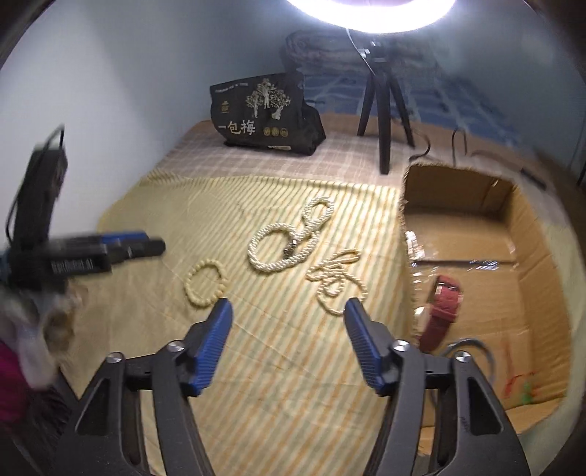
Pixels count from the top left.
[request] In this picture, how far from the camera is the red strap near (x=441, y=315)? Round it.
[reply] 12 cm
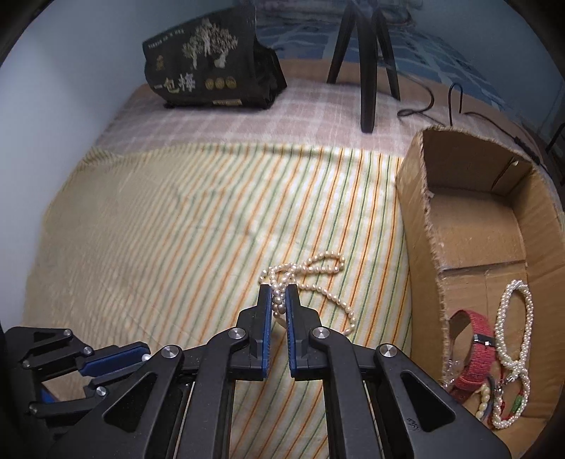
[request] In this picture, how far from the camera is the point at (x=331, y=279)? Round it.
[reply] 15 cm
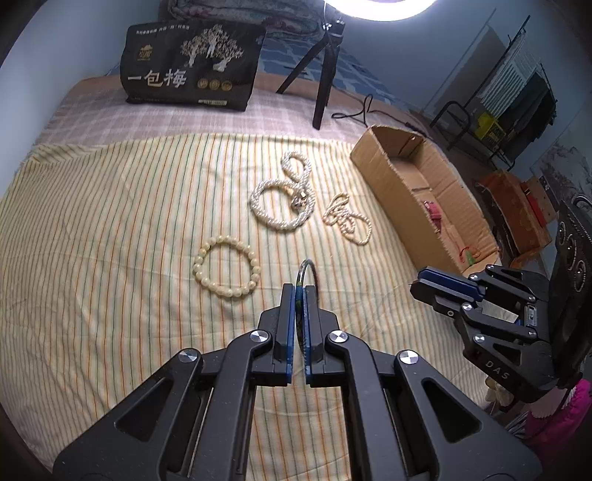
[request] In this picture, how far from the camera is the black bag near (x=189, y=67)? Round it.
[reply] 25 cm
